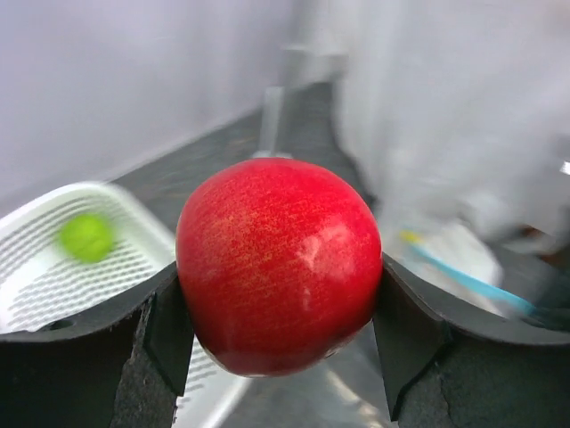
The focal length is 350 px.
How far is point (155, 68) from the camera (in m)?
0.491
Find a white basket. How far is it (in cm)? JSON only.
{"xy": [46, 287], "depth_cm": 47.5}
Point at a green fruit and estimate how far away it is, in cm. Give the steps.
Pixel: (85, 236)
Edges: (71, 220), (106, 255)
Apparent span = sqrt((106 - 71)^2 + (255 - 220)^2) = 49 px
Actual span: about 6.3 cm
Depth = focal length * actual span / apparent span = 350 * 6.3 / 49 = 45.0 cm
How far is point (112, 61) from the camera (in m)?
0.444
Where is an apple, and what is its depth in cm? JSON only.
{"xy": [280, 249], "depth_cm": 9.6}
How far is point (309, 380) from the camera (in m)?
0.471
